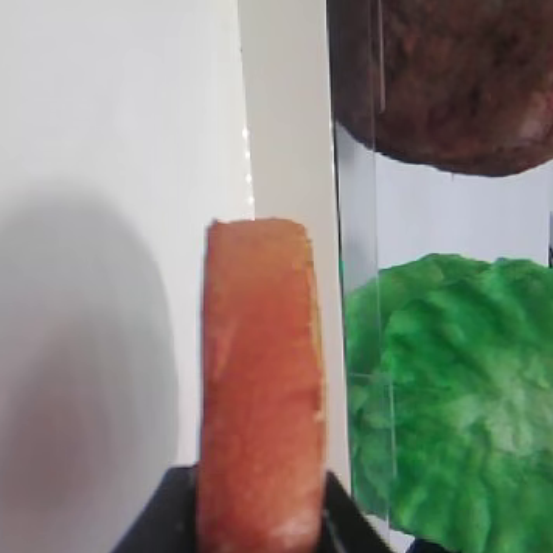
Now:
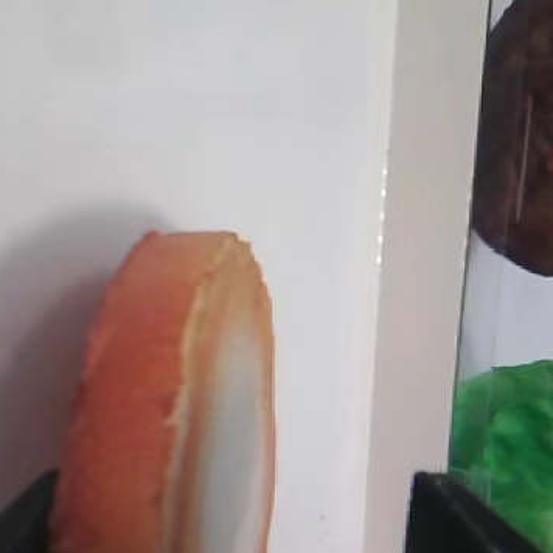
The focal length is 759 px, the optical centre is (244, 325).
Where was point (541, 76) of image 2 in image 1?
out of view
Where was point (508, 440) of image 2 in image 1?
[406, 339]
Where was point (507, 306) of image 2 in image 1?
[393, 214]
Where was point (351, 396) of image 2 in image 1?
hidden
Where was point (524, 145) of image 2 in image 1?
[378, 29]
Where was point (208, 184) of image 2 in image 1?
[36, 83]
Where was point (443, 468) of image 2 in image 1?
[342, 371]
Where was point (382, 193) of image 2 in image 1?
[242, 94]
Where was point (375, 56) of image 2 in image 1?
out of view
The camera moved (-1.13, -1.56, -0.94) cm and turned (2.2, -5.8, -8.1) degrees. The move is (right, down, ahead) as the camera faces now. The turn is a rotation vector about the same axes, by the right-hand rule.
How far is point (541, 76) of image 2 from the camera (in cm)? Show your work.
In image 1: out of view, so can't triangulate
Depth ≈ 22.5 cm
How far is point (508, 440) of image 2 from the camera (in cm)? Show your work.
In image 1: (406, 339)
Lens distortion: small
Without the rotation = (406, 339) rotated by (-2.2, 5.8, 8.1) degrees = (483, 398)
Parallax in y = 398 - 440 = -42 px
Pixels from centre = 398 - 325 = 73 px
Depth = (focal length × move down - pixels from centre × move ahead) / parallax = (759 × (-1.56) - 73 × (-0.94)) / (-42) = (-1184.04 - (-68.62)) / (-42) = -1115.42 / (-42) = 26.6 cm
